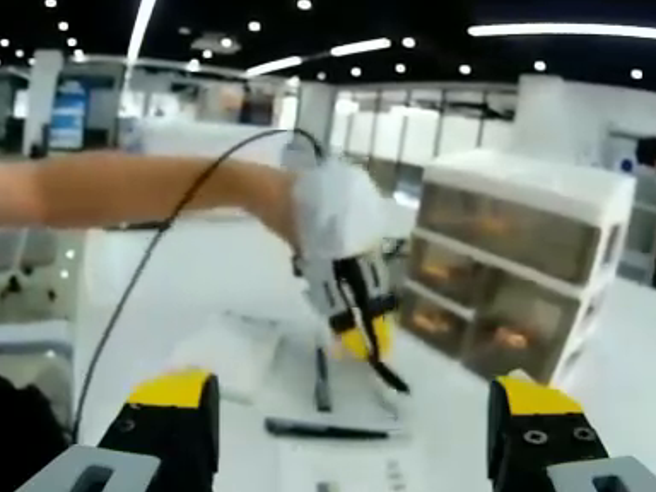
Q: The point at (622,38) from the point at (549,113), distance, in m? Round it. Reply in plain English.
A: The distance is about 1.7 m.
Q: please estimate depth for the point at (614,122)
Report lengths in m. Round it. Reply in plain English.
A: I'd say 3.5 m.
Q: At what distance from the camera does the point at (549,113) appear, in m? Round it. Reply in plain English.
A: Looks like 4.1 m.
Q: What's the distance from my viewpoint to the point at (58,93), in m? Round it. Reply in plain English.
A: Close to 4.3 m.
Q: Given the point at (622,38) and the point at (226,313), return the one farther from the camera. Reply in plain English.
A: the point at (622,38)
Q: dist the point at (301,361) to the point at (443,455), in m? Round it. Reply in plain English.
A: It comes to 0.2 m.
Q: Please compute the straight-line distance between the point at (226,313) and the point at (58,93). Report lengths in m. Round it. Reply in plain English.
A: The distance is about 6.2 m.
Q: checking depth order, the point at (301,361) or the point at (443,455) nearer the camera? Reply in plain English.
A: I'd say the point at (443,455).
